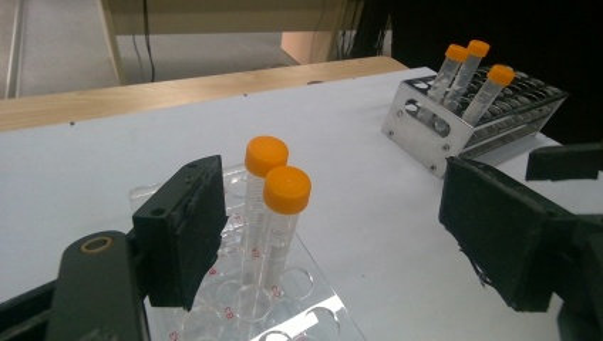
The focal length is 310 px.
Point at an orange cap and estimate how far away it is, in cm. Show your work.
Location: (287, 186)
Edge pixels: (287, 166), (287, 213)
Span in the image = 213 - 166 = 47 px
Physical span ≈ 2.1 cm
Distance from the camera = focal length × physical span / span in the image = 310 × 2.1 / 47 = 13.9 cm
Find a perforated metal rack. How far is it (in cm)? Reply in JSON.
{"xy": [528, 101], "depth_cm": 38.0}
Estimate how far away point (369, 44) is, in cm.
149.4
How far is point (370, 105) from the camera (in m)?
0.457
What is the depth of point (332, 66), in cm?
59.0
